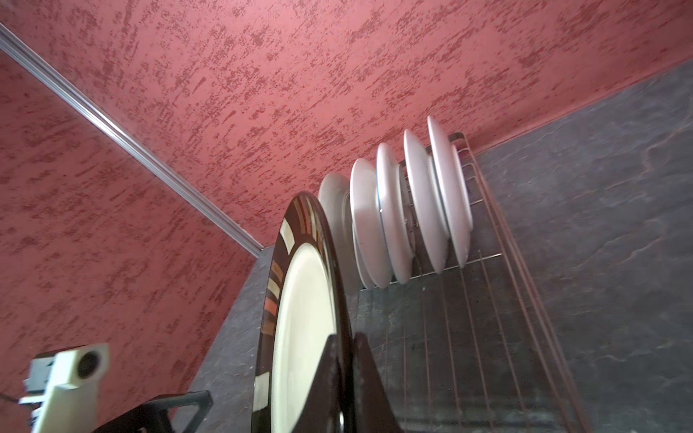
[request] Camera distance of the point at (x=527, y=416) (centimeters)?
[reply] 23.6 cm.
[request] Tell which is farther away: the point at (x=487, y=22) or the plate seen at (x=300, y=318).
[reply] The point at (x=487, y=22).
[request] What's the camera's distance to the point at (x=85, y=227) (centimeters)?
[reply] 62.7 cm.
